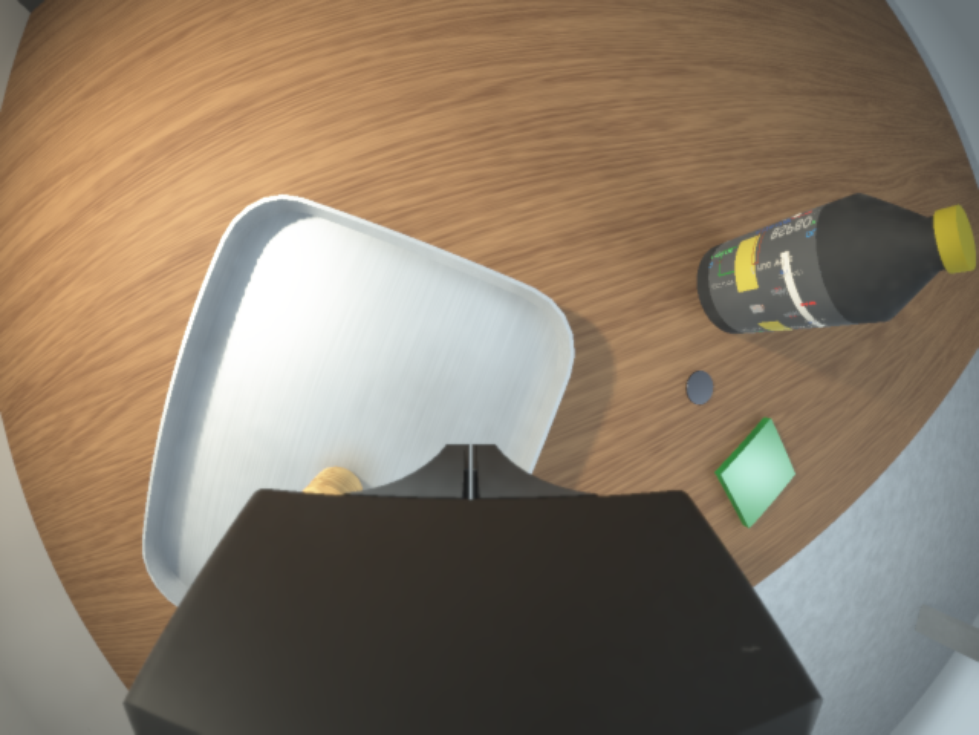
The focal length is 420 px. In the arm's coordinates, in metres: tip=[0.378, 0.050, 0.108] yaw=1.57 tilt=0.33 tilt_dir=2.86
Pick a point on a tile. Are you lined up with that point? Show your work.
Tile: at (756, 472)
Spot straight below the gripper: (452, 419)
Error right in the image ≈ 0.234 m
Error up in the image ≈ -0.049 m
Image right, in the arm's axes = (cos(yaw), sin(yaw)) = (cos(1.57), sin(1.57)) = (0.001, 1.000)
Image up, in the arm's axes = (-sin(yaw), cos(yaw)) = (-1.000, 0.001)
Move = error right × image right + error up × image up = 0.234 × (0.001, 1.000) + (-0.049) × (-1.000, 0.001) = (0.049, 0.234) m
Target = tip + move = (0.378, 0.050) + (0.049, 0.234) = (0.427, 0.284) m
Length of the move = √(0.049² + 0.234²) = 0.239 m
Lined up (within 0.02 m)? 0.239 ≥ 0.02, so no
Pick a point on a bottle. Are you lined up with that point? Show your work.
Bottle: at (831, 265)
Spot straight below the gripper: (452, 419)
Error right in the image ≈ 0.175 m
Error up in the image ≈ 0.084 m
Image right, in the arm's axes = (cos(yaw), sin(yaw)) = (cos(1.57), sin(1.57)) = (0.001, 1.000)
Image up, in the arm's axes = (-sin(yaw), cos(yaw)) = (-1.000, 0.001)
Move = error right × image right + error up × image up = 0.175 × (0.001, 1.000) + 0.084 × (-1.000, 0.001) = (-0.084, 0.175) m
Target = tip + move = (0.378, 0.050) + (-0.084, 0.175) = (0.294, 0.225) m
Length of the move = √((-0.084)² + 0.175²) = 0.194 m
Lined up (within 0.02 m)? 0.194 ≥ 0.02, so no
